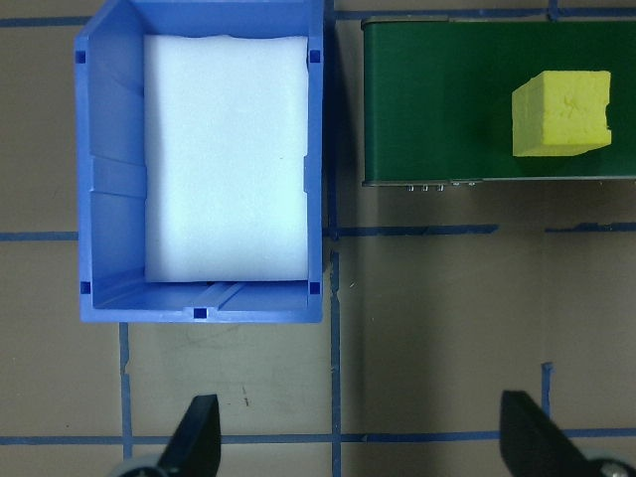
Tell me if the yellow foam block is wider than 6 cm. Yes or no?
Yes
